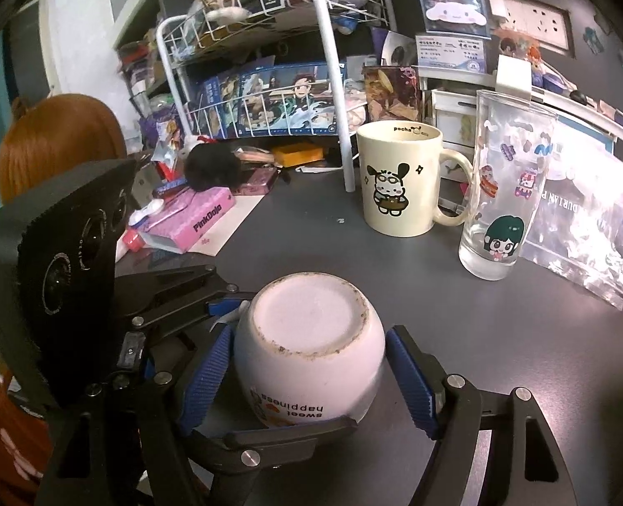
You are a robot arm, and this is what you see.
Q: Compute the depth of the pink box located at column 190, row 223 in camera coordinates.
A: 27.5 cm
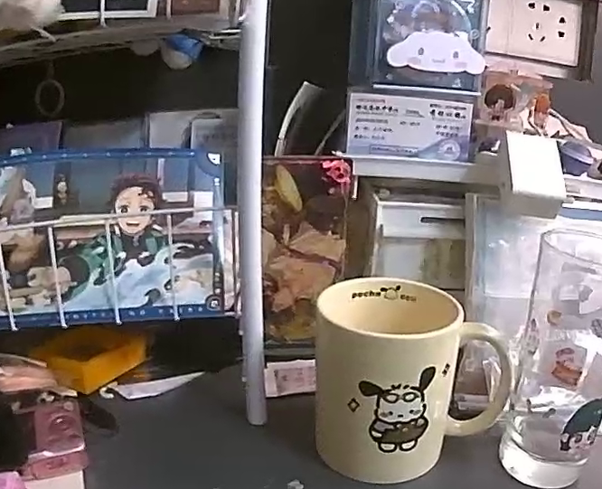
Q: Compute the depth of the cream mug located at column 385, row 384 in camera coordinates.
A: 26.8 cm
